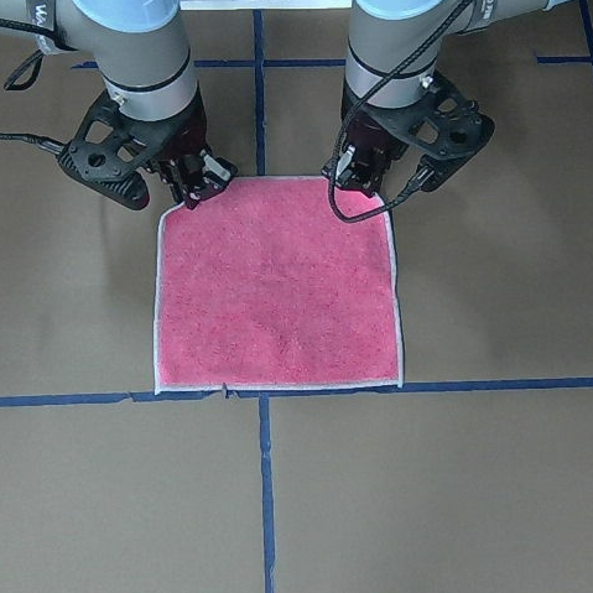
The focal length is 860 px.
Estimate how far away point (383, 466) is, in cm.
80.9
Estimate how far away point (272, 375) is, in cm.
84.0
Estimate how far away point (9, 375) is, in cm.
82.6
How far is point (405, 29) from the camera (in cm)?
63.7
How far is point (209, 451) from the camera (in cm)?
81.0
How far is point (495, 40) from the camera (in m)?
1.019
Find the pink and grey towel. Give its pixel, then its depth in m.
(260, 284), 0.884 m
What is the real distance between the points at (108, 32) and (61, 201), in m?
0.329
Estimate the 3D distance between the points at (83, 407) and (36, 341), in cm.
8.7
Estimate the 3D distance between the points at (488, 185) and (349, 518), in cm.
39.2
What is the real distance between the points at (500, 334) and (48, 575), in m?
0.484
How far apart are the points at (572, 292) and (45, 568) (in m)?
0.574
